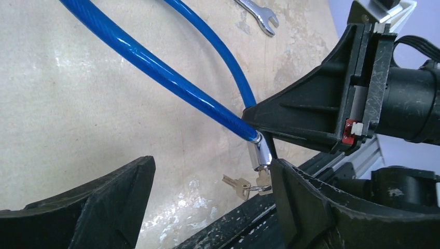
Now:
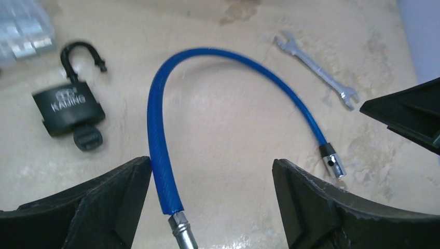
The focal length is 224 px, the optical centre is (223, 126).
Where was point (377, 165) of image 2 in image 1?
hidden
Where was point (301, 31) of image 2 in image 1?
out of view
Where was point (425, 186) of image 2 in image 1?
hidden
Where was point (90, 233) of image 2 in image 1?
on the gripper
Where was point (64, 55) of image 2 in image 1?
out of view
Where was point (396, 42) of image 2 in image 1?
out of view
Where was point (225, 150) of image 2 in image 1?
[113, 112]
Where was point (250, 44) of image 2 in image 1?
out of view
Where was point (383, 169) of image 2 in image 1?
hidden
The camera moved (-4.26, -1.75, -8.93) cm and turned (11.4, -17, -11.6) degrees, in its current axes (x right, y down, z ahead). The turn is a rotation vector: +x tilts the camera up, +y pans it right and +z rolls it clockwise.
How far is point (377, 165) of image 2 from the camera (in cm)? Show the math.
Same point in image 1: hidden, so can't triangulate
Depth by eye ≈ 45.5 cm
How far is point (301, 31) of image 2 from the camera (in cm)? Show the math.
Same point in image 1: out of view, so can't triangulate
Depth by eye ≈ 45.2 cm
